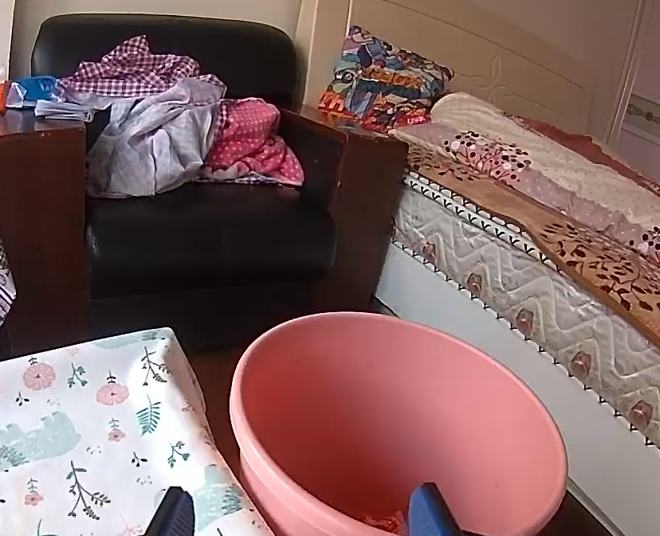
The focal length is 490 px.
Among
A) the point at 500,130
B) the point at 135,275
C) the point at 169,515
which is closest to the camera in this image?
the point at 169,515

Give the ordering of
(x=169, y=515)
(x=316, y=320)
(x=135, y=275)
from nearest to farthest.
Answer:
(x=169, y=515)
(x=316, y=320)
(x=135, y=275)

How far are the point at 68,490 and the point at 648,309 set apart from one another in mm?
861

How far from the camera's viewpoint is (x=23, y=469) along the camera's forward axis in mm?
226

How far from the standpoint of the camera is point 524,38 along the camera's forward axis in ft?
6.52

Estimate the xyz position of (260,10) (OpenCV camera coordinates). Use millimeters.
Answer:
(-217, -887, 1495)

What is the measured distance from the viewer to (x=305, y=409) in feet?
1.22

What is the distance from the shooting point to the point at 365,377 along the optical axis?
0.39m

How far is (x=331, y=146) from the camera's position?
3.653 ft

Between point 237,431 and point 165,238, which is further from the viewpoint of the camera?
point 165,238

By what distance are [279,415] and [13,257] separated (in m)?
0.70

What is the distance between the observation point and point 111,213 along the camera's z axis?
886 mm

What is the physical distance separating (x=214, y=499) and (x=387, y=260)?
42.73 inches

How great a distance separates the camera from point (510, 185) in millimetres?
1182

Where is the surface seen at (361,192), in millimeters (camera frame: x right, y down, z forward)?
(73, -179, 1143)

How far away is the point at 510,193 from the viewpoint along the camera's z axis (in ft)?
3.67

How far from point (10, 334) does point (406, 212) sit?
0.94 m

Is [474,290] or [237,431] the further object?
[474,290]

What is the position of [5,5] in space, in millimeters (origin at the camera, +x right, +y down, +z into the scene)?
(-864, -801, 1010)

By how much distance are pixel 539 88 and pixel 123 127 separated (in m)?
1.93

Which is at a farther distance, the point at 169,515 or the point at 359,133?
the point at 359,133

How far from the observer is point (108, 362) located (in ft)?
1.04

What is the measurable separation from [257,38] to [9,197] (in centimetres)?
95.7
